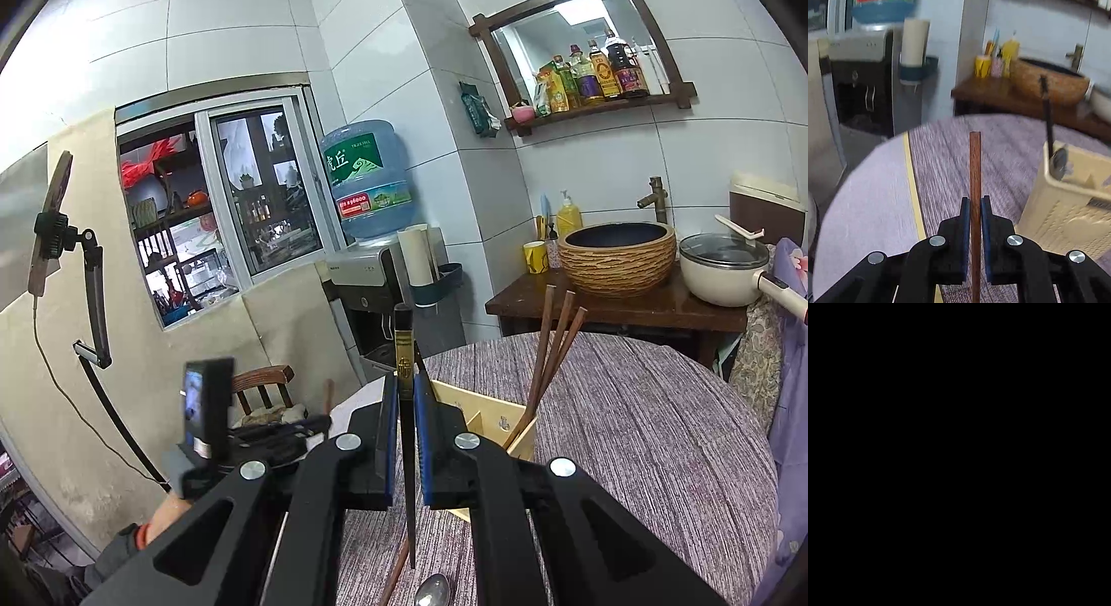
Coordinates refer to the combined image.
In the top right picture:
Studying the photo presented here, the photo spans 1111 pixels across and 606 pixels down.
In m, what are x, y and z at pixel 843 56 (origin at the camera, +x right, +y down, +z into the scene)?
(-0.447, -0.357, 0.602)

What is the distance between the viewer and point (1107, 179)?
197 millimetres

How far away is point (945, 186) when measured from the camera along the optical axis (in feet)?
1.154

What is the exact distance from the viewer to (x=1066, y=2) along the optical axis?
2.479ft

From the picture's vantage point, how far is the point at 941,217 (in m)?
0.299

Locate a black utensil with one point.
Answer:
[1050,131]

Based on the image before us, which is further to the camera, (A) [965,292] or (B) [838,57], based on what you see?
(B) [838,57]

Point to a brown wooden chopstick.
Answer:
(974, 166)

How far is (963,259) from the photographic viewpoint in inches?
2.78

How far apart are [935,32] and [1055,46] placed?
677 mm

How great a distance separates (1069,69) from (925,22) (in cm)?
75.1

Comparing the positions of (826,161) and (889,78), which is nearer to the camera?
(889,78)

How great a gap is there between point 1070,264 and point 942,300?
20.2cm

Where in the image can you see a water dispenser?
[870,89]

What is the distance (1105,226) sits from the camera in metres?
0.159

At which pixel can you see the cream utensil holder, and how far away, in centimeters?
(1079, 212), 16.1 centimeters

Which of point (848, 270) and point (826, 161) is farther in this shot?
point (826, 161)

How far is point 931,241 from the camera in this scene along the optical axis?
0.078 metres

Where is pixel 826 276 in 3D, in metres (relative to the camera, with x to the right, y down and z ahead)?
(-0.185, 0.167, 0.186)

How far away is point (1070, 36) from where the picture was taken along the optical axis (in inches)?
33.81

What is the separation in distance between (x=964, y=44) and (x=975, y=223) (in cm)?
85.4
